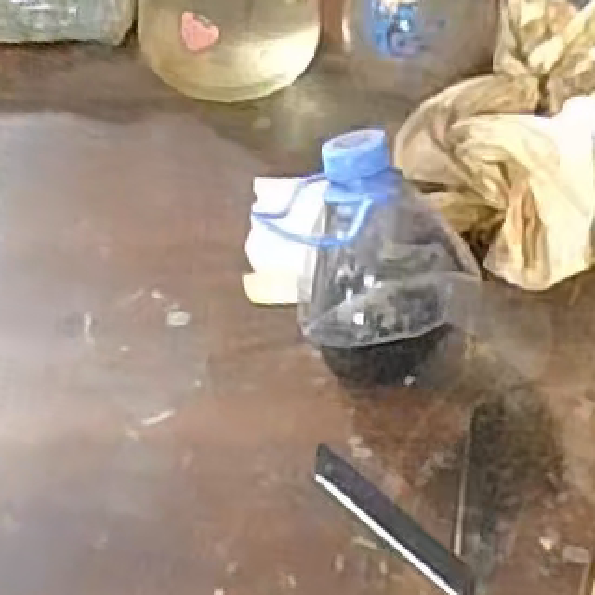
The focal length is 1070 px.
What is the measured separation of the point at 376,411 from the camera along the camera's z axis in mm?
553

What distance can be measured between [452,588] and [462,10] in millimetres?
328

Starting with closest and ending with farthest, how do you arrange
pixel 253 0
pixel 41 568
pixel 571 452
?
pixel 41 568
pixel 571 452
pixel 253 0

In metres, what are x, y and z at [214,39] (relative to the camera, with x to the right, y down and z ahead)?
(-0.049, -0.150, 0.624)

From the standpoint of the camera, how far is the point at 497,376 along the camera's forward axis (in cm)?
57.0

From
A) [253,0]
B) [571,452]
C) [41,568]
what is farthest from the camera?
[253,0]

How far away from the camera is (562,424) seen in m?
0.557

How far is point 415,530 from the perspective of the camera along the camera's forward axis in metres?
0.517

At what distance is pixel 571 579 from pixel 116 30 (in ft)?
1.386

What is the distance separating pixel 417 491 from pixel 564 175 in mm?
191

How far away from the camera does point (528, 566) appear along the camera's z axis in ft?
1.676

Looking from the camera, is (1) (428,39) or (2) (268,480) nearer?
(2) (268,480)

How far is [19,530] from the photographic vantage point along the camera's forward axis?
504 mm

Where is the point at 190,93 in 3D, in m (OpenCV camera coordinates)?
(-0.067, -0.128, 0.671)

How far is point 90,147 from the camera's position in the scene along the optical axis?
653mm

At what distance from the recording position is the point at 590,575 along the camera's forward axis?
0.509m

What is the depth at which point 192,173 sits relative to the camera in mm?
641

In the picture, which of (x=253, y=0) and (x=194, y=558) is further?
(x=253, y=0)

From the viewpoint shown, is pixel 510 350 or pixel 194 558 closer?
pixel 194 558

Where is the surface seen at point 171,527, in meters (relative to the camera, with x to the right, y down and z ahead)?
(-0.060, 0.111, 0.510)

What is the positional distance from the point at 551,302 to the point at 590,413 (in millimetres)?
70

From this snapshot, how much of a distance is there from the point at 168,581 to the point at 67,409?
0.106 metres

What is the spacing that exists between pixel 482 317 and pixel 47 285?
0.783ft
